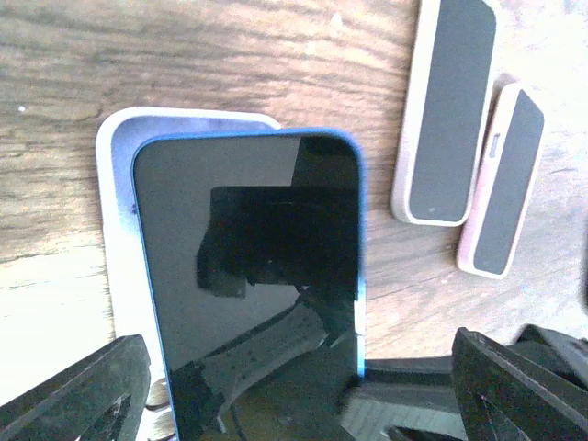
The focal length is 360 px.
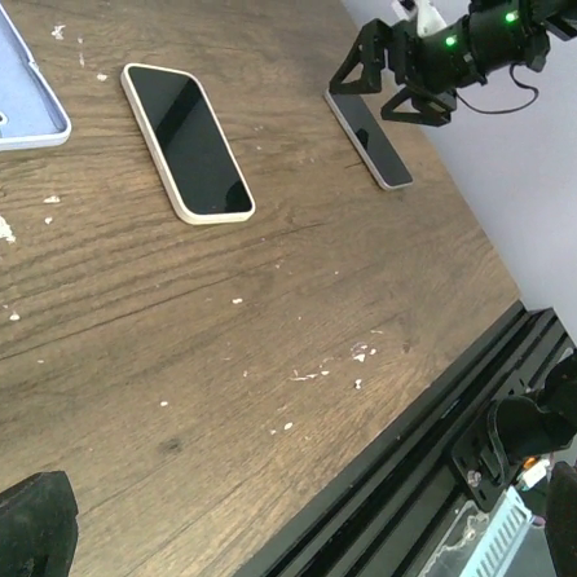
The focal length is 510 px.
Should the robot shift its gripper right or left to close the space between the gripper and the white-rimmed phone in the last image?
left
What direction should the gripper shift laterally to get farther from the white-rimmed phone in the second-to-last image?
left
